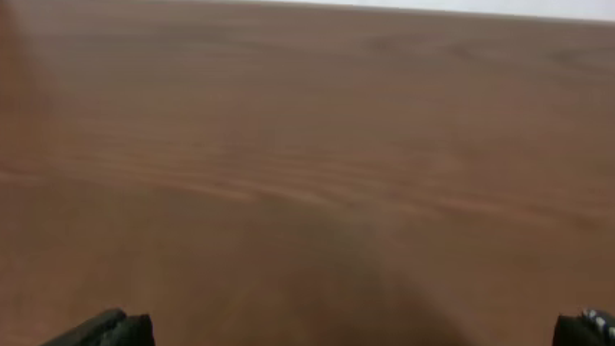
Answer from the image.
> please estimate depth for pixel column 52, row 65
505 mm
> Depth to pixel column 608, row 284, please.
266 mm
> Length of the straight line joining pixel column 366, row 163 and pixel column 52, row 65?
353 mm
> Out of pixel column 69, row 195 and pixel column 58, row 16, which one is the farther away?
pixel column 58, row 16
